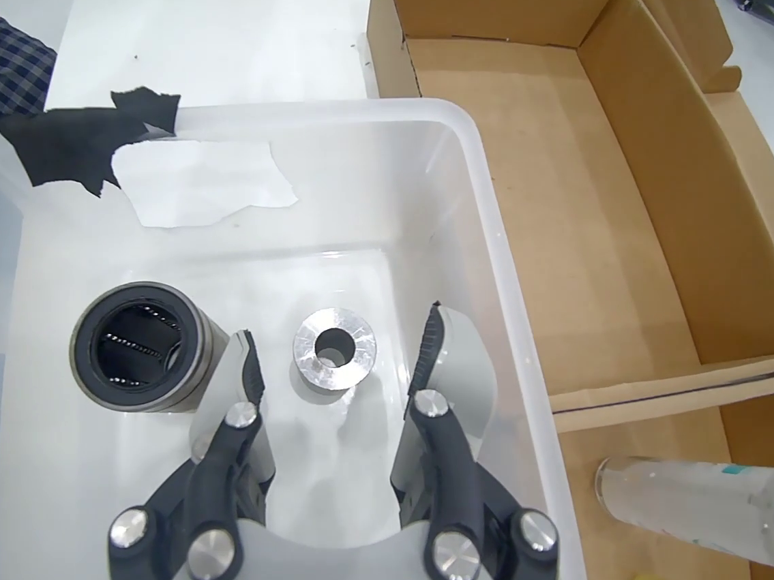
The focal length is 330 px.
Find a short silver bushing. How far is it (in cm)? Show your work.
Location: (333, 345)
Edge pixels: (334, 307), (334, 392)
Apparent size = 392 - 307 = 85 px
True size ≈ 3.9 cm
Depth = focal length · true size / apparent size = 330 · 3.9 / 85 = 15.1 cm
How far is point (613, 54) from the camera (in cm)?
24.9
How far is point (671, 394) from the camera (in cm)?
13.9
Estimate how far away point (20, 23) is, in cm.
90.4
